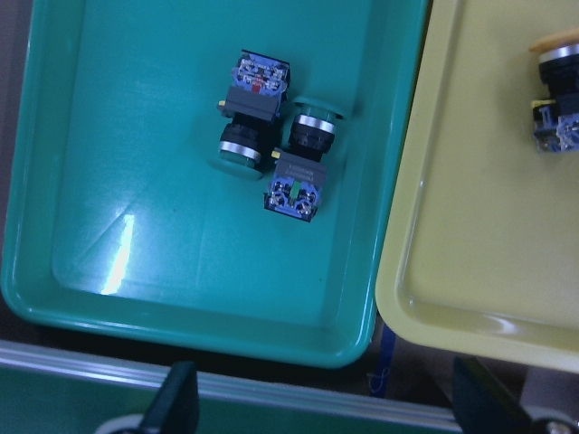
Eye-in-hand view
Relative to the camera, the point at (428, 82) sits at a depth of 10.4 inches.
The straight-line distance between the point at (142, 91) and the point at (428, 82) is 7.6 inches.
The point at (99, 40) lies at roughly 11.5 inches from the camera.
The z-distance from the camera to the point at (284, 246) is 11.9 inches.
Judging by eye, the point at (142, 91) is 11.6 inches from the camera.
